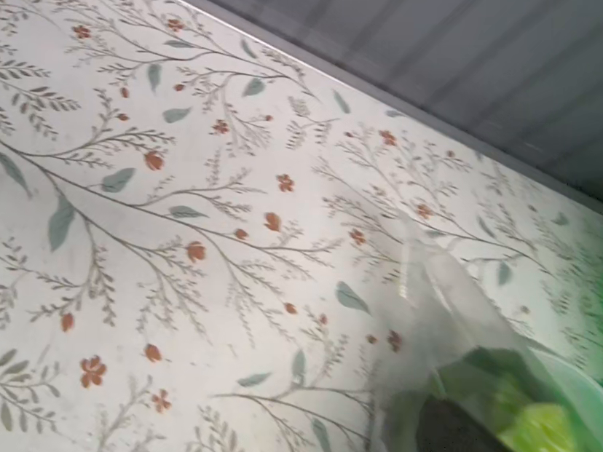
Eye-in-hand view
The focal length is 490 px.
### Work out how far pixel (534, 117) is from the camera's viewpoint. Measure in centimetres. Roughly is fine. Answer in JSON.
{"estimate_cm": 61}

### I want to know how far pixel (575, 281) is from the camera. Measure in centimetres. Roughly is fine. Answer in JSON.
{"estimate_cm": 58}

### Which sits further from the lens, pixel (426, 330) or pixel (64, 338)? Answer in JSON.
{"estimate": "pixel (426, 330)"}

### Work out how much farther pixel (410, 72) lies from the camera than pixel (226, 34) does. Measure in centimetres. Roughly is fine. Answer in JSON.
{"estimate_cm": 11}

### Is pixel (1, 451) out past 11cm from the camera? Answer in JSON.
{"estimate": true}

